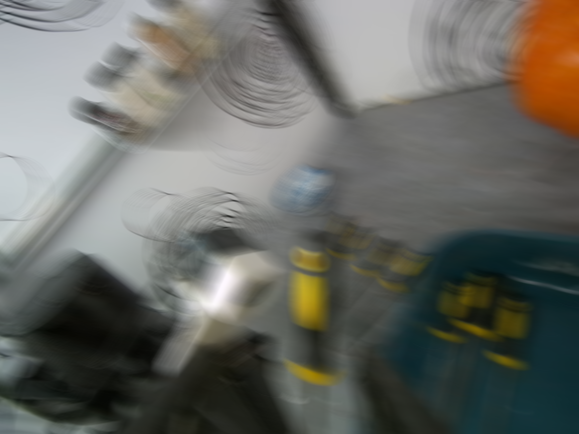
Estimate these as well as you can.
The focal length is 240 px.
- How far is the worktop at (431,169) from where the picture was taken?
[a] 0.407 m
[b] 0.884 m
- a
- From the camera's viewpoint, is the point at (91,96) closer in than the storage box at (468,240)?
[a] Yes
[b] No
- b
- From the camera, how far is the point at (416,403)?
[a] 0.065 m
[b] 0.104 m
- a
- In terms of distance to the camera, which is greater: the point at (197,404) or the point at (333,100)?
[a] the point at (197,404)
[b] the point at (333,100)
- b
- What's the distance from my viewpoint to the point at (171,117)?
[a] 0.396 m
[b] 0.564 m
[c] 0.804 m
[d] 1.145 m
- b
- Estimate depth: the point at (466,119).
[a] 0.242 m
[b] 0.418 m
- b
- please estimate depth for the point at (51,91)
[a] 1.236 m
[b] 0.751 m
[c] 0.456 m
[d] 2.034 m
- c
